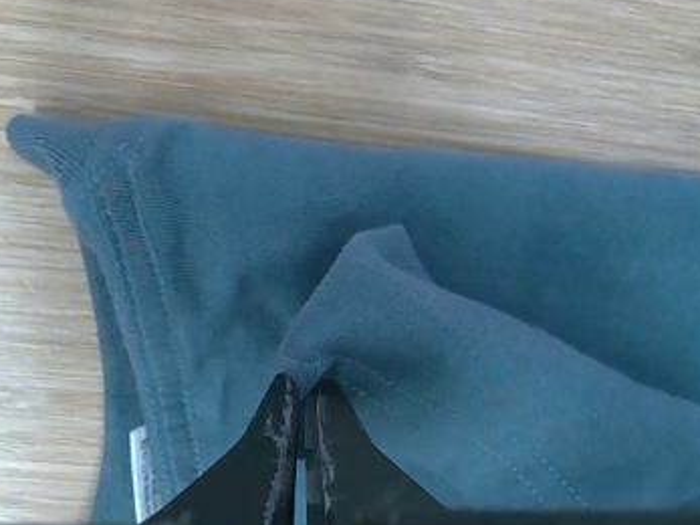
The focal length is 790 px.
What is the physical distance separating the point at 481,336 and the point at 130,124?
88 mm

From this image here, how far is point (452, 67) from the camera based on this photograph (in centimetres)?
17.8

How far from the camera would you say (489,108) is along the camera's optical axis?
18.1cm

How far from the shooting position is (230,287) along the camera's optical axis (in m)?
0.17

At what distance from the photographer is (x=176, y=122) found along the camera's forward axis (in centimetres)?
16.6

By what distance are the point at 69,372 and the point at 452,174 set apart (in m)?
0.10

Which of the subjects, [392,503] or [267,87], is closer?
[392,503]

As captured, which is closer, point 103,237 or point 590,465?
point 103,237

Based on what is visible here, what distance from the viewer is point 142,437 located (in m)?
0.18

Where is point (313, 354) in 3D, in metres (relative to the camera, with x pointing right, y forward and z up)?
(-0.008, 0.164, -0.019)

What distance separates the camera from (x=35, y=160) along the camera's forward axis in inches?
6.44

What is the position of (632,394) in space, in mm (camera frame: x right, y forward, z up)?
(68, 191, -32)

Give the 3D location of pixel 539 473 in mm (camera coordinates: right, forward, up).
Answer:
(47, 194, -52)

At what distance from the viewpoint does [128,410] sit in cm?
18.1

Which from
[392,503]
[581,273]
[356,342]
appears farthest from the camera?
[581,273]

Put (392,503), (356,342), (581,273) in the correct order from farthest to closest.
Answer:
1. (581,273)
2. (356,342)
3. (392,503)

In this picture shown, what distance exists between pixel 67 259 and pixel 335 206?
6.1 centimetres

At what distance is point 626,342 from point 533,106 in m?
0.06

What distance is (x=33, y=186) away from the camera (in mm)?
171

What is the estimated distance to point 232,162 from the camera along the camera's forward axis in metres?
0.17

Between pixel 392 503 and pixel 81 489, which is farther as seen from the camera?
pixel 81 489

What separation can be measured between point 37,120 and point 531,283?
11.6 centimetres

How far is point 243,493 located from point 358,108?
10.8cm
